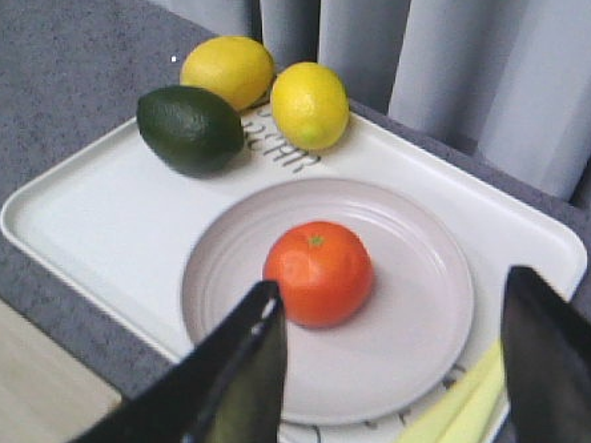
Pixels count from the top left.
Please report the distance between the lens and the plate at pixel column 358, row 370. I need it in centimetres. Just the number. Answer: 43.1
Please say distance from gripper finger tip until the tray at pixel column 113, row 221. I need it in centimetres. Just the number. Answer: 43.0
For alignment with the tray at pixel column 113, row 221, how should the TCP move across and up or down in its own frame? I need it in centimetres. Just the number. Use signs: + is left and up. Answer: (21.1, -15.7)
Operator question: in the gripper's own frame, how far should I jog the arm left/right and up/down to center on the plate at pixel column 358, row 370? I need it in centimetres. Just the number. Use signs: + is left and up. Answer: (2.4, -22.0)
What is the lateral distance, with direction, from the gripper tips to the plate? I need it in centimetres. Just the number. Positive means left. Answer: 2.4
